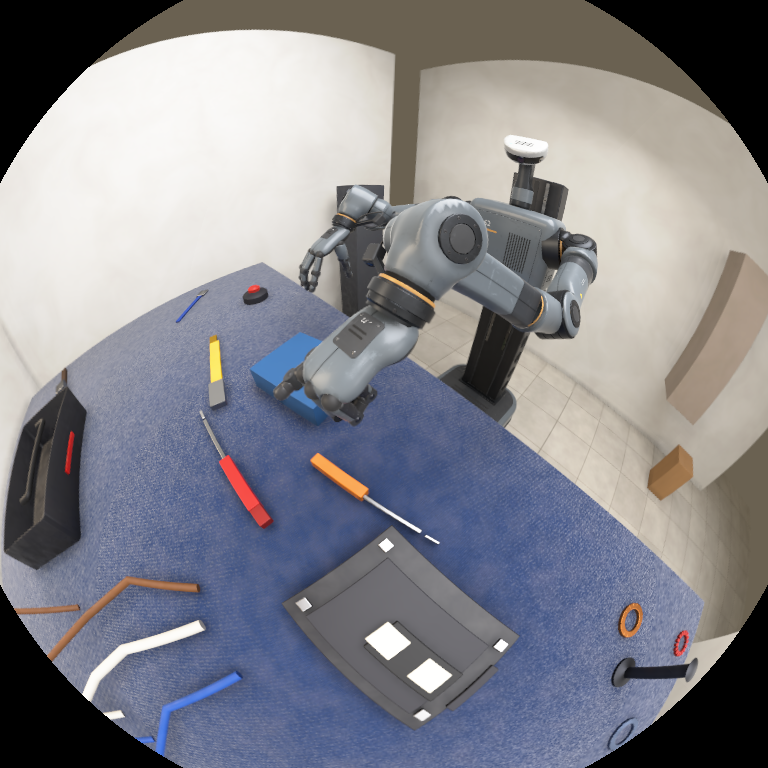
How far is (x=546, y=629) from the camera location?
0.233 meters

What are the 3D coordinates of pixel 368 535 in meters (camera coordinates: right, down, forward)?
(-0.026, 0.250, 0.381)

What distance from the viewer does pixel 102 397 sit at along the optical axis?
0.543 meters

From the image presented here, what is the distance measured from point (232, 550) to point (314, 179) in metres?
1.920

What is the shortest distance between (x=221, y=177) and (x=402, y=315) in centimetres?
161.8

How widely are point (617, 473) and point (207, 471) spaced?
6.567ft

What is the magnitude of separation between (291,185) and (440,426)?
5.507 feet

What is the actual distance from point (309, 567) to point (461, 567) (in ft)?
0.804

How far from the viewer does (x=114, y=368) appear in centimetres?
65.2

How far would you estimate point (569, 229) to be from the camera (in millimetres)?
1211

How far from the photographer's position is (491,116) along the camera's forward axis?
1.056 meters

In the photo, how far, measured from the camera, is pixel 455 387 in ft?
4.147

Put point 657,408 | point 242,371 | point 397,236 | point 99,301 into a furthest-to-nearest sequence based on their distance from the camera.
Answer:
1. point 657,408
2. point 99,301
3. point 242,371
4. point 397,236

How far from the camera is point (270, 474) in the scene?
0.449 m

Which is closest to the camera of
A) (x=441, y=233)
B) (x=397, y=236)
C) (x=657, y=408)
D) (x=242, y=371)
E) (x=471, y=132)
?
(x=441, y=233)

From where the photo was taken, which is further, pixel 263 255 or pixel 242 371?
pixel 263 255

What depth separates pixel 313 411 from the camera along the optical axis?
49.9 centimetres

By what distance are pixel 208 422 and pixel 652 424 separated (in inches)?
100.69

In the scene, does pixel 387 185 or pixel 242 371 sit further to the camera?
pixel 387 185

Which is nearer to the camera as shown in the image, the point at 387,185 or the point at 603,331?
the point at 603,331

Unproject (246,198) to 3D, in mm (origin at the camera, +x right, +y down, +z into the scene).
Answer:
(-816, -1101, 1123)

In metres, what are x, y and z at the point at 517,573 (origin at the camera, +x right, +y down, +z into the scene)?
(0.226, 0.321, 0.320)

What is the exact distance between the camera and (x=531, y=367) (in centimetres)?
179.1
